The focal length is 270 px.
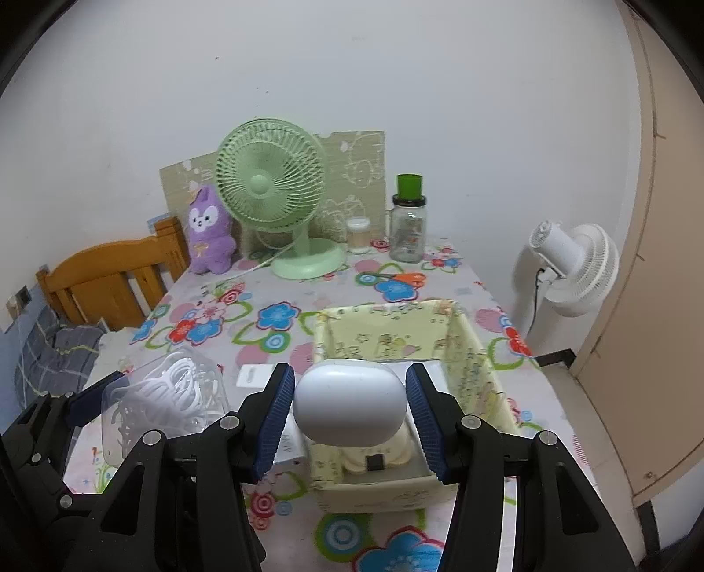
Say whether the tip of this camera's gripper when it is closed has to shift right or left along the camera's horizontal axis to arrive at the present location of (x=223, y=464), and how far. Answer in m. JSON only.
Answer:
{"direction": "left", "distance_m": 0.035}

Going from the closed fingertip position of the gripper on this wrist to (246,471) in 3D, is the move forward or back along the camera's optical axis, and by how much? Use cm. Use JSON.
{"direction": "back", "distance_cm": 6.7}

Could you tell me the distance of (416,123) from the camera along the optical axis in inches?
20.68

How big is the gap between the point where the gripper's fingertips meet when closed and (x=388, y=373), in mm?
20

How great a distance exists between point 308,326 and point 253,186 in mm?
247

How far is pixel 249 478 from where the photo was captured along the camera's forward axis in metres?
0.063

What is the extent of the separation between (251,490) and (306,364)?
0.607 feet

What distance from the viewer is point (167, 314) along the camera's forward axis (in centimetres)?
47.4

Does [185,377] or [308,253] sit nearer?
[185,377]

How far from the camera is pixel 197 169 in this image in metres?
0.549

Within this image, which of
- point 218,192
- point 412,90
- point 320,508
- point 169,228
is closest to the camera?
point 320,508

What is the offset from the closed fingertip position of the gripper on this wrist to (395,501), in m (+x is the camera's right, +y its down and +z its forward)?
(0.030, 0.102, 0.020)

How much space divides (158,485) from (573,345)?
157.4 centimetres

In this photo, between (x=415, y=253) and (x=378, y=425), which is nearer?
(x=378, y=425)

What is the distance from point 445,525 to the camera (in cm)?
17.4

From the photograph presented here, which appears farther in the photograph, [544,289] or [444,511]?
[544,289]

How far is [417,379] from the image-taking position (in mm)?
105

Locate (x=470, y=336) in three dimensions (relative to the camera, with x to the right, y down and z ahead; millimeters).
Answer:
(117, 34, 245)

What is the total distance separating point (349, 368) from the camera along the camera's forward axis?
118mm

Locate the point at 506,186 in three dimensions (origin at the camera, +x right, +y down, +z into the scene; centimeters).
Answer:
(43.2, -31.8, 61.1)

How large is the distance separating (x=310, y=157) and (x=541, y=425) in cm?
49.7

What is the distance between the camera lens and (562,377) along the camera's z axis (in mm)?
1050

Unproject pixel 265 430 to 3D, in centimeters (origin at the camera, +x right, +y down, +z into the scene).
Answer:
(-2.7, 4.1, 7.6)

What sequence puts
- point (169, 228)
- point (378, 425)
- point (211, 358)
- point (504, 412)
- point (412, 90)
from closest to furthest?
point (378, 425) < point (504, 412) < point (211, 358) < point (412, 90) < point (169, 228)

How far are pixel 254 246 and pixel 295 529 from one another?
65.5 cm

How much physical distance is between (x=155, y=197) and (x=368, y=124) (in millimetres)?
599

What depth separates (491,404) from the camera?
193mm
